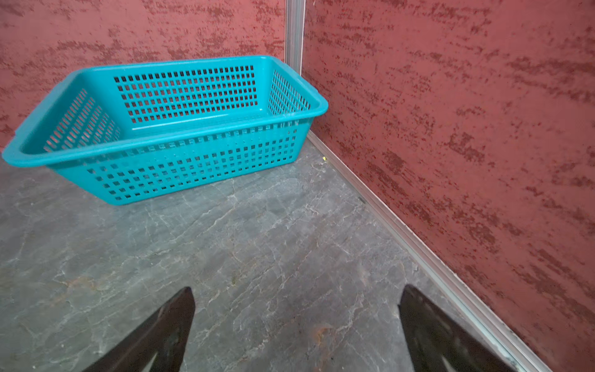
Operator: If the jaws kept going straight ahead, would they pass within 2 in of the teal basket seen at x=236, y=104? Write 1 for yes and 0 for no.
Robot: 0
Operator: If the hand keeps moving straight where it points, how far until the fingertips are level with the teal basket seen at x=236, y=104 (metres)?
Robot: About 0.425 m.
